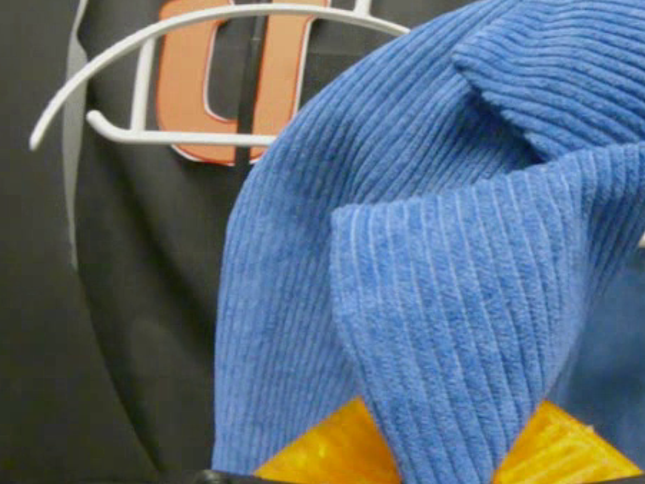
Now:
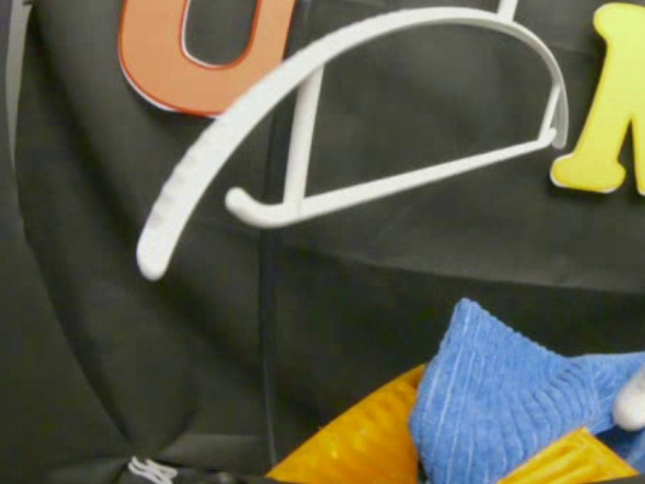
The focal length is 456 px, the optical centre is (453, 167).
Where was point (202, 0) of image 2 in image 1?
[219, 64]
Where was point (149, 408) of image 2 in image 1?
[182, 444]
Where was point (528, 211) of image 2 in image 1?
hidden
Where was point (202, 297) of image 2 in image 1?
hidden
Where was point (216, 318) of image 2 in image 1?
hidden
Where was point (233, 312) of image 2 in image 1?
hidden
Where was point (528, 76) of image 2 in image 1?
hidden
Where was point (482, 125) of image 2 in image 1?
hidden
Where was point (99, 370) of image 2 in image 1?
[139, 402]
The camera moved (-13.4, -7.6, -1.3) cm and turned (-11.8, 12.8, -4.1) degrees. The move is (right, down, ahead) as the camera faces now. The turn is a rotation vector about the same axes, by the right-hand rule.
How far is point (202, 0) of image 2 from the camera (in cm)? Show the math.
Same point in image 1: (219, 64)
Lens distortion: too large to triangulate
Depth by eye ≈ 47.0 cm
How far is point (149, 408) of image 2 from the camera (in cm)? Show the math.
Same point in image 1: (182, 444)
Lens distortion: too large to triangulate
Depth by eye ≈ 64.2 cm
